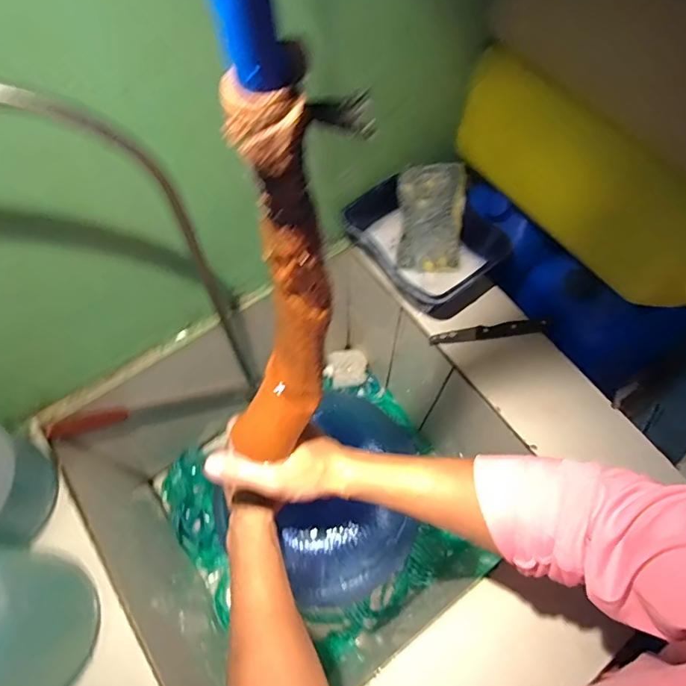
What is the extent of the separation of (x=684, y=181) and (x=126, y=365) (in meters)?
0.694

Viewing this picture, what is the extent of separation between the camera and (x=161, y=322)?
0.713m

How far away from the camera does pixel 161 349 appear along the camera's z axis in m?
0.679

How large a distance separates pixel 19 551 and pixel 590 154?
2.409 ft

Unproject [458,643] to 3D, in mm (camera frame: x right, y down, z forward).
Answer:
(129, 333, 521)

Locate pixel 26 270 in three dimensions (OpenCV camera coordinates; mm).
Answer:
(-381, -87, 592)

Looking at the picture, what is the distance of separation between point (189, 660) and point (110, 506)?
0.287m

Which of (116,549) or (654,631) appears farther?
(116,549)

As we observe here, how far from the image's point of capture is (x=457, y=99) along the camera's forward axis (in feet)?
2.303

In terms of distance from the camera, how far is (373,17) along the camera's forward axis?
2.230 feet

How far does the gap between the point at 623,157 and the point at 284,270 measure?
16.96 inches

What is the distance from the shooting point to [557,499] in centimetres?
35.5

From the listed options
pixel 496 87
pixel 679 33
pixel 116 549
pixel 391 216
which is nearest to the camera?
pixel 679 33

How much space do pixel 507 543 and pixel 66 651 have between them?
1.467 feet

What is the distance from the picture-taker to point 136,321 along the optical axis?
692 millimetres

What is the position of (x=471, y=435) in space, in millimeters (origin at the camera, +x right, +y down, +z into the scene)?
(253, 182, 927)

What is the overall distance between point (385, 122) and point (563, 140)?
322mm

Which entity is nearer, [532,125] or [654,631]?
[654,631]

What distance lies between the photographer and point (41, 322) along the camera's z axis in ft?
2.015

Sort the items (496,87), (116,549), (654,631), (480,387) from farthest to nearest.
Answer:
1. (116,549)
2. (480,387)
3. (496,87)
4. (654,631)

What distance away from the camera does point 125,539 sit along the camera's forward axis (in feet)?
2.741

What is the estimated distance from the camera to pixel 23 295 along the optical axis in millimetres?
592

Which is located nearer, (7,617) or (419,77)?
(7,617)
